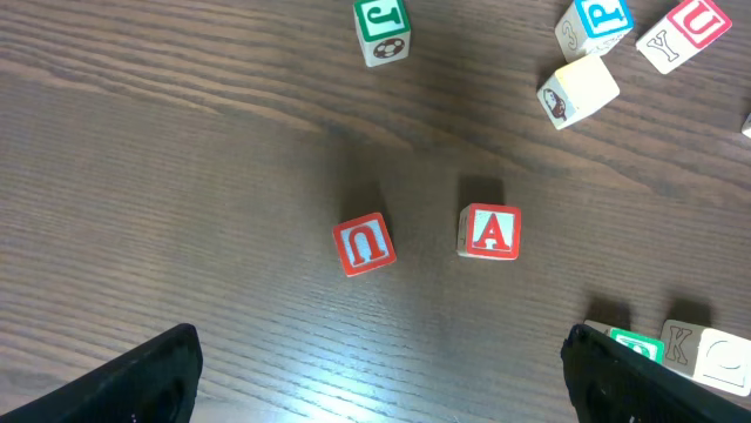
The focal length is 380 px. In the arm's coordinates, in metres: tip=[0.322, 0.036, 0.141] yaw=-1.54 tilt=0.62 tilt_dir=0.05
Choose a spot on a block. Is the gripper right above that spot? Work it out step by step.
Block: pixel (360, 234)
Spot straight below the gripper: (377, 303)
Gap right in the image ~ -0.010 m
Gap up in the image ~ 0.041 m
Image right, in the arm's axes = (cos(yaw), sin(yaw)) = (cos(-1.54), sin(-1.54)) = (0.031, -1.000)
Image up, in the arm's axes = (-sin(yaw), cos(yaw)) = (1.000, 0.031)
Move = gap right * image right + gap up * image up = -0.010 * (0.031, -1.000) + 0.041 * (1.000, 0.031) = (0.041, 0.011) m
Goal = tip + move = (0.322, 0.036) + (0.041, 0.011) = (0.363, 0.047) m
Distance to move = sqrt(0.041**2 + 0.011**2) = 0.042 m
Lined up (within 0.02 m)? 0.042 >= 0.02, so no
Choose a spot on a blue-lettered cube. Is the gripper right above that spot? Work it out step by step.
Blue-lettered cube: pixel (595, 22)
Spot straight below the gripper: (377, 303)
Gap right in the image ~ 0.132 m
Gap up in the image ~ 0.173 m
Image right, in the arm's axes = (cos(yaw), sin(yaw)) = (cos(-1.54), sin(-1.54)) = (0.031, -1.000)
Image up, in the arm's axes = (-sin(yaw), cos(yaw)) = (1.000, 0.031)
Move = gap right * image right + gap up * image up = 0.132 * (0.031, -1.000) + 0.173 * (1.000, 0.031) = (0.177, -0.127) m
Goal = tip + move = (0.322, 0.036) + (0.177, -0.127) = (0.499, -0.091) m
Distance to move = sqrt(0.177**2 + (-0.127)**2) = 0.218 m
Lined up (within 0.02 m)? 0.218 >= 0.02, so no
